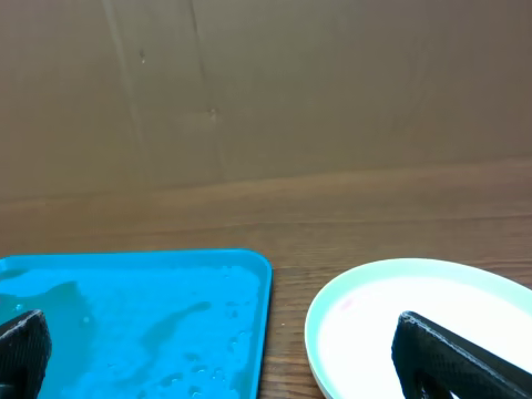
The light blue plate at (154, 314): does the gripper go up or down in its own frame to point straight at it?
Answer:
down
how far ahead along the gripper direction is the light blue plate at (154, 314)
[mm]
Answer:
approximately 215 millimetres
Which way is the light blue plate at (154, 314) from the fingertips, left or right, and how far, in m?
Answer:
0.068 metres left
